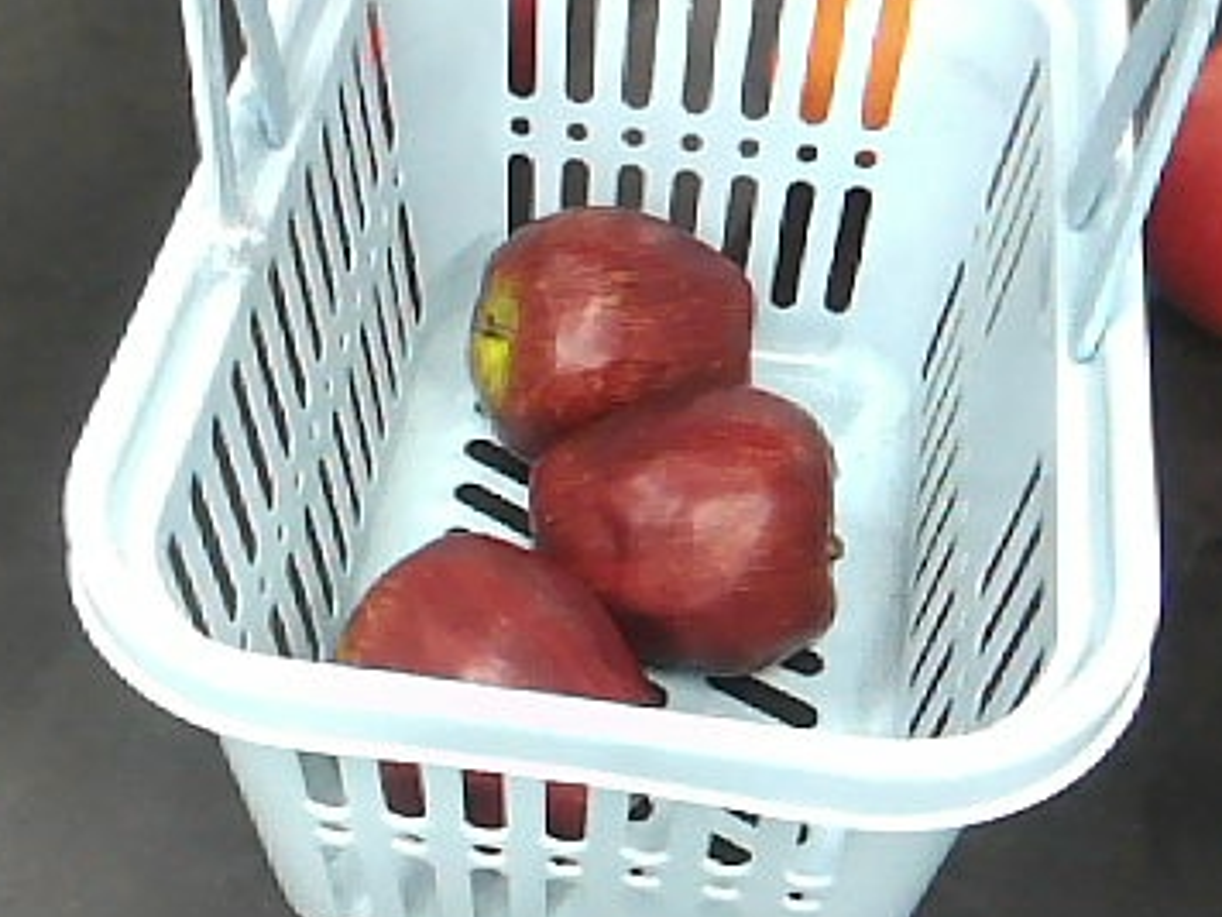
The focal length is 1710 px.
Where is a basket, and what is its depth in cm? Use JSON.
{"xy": [571, 901], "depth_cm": 37.2}
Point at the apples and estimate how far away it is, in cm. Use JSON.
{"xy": [482, 619], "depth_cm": 38.6}
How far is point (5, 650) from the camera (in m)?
0.480
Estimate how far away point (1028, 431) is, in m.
0.355
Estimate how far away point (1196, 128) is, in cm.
50.6
